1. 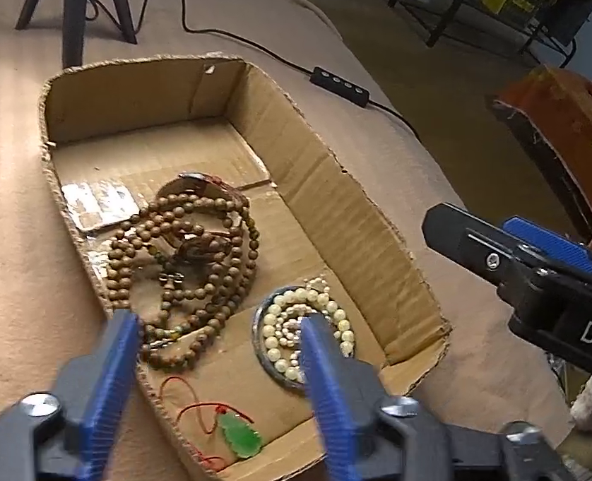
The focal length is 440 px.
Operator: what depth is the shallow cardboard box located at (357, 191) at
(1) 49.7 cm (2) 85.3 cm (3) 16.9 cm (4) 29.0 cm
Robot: 4
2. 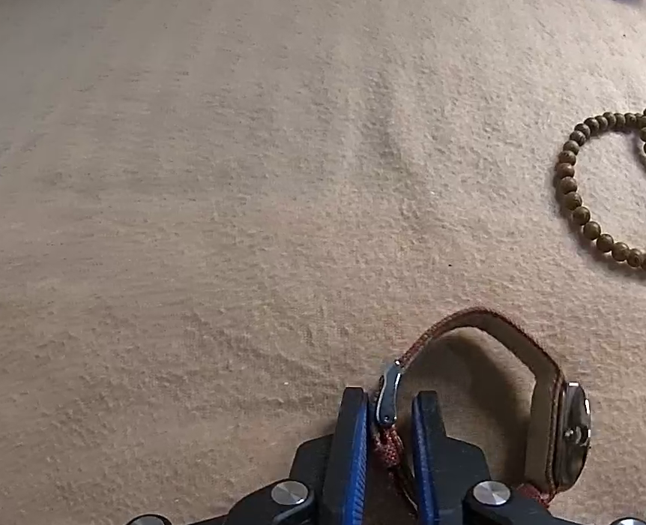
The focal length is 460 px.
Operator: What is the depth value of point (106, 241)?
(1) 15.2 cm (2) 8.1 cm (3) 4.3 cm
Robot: 1
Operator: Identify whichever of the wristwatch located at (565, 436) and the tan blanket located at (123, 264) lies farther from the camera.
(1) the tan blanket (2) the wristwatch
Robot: 1
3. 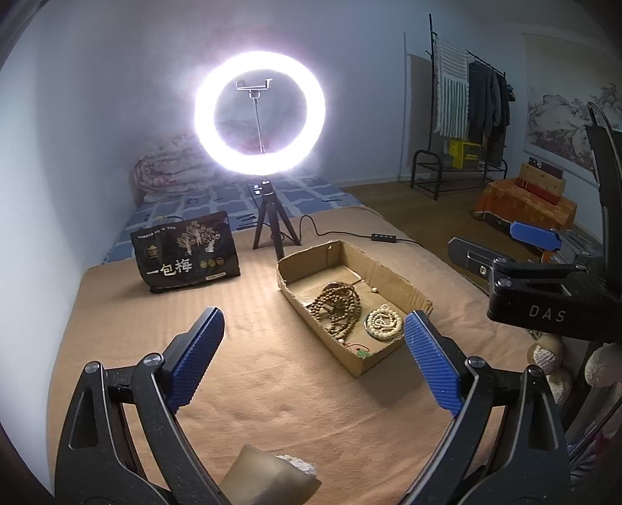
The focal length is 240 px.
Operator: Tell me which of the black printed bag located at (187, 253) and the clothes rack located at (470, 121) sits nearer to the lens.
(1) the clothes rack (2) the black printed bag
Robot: 2
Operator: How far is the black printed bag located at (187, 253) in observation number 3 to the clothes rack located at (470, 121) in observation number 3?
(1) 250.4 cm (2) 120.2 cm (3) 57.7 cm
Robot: 1
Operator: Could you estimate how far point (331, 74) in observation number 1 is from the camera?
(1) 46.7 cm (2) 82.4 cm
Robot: 1
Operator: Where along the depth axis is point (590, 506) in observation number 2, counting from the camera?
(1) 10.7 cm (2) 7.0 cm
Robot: 1
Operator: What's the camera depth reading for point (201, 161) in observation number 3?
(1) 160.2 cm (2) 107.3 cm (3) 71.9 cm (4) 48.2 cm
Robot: 2
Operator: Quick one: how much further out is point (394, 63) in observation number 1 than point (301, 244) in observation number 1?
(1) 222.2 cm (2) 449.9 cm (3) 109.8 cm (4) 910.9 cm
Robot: 3
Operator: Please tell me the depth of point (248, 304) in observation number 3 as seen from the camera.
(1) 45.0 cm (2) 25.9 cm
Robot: 1
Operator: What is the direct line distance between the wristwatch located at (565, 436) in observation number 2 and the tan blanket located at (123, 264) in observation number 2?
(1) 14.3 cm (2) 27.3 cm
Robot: 1
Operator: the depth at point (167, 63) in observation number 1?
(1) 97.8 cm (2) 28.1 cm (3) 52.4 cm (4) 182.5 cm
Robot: 2
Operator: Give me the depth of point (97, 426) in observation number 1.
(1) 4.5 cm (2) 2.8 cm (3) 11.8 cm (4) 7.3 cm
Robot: 4
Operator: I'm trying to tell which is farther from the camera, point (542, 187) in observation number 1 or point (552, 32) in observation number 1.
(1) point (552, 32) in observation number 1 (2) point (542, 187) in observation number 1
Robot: 1
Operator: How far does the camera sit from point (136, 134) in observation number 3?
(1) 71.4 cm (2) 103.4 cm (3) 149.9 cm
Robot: 2
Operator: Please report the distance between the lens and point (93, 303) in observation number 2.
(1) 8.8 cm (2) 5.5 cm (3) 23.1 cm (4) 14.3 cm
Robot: 4
